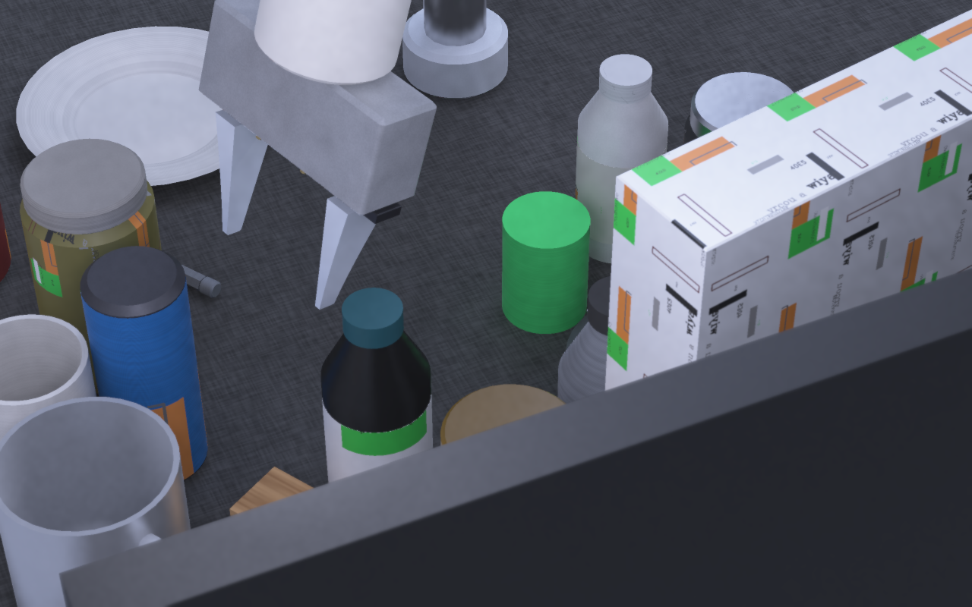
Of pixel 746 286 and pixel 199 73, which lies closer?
pixel 746 286

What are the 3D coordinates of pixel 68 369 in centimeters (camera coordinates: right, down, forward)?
(-22.0, 3.5, 113.3)

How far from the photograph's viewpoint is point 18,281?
128.0 centimetres

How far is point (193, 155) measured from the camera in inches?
53.40

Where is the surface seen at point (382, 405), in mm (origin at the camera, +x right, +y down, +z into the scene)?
(-51, 50, 1058)

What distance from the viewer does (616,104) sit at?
4.023 feet

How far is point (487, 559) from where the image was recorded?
1.785ft

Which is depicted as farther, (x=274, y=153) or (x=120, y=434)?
(x=274, y=153)

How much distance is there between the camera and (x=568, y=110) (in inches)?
55.18

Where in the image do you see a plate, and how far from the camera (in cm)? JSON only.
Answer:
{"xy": [128, 100], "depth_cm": 140.3}

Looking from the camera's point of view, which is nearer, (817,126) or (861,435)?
(861,435)

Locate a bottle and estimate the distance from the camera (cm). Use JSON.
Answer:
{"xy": [616, 141], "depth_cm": 123.1}

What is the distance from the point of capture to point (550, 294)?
1.226 metres

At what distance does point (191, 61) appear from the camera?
1426mm

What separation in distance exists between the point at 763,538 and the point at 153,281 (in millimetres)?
552

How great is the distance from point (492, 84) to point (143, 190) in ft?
1.104

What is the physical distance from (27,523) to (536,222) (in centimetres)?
35.5

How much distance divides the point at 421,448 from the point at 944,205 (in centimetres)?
30.3

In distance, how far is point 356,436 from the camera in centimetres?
107.3
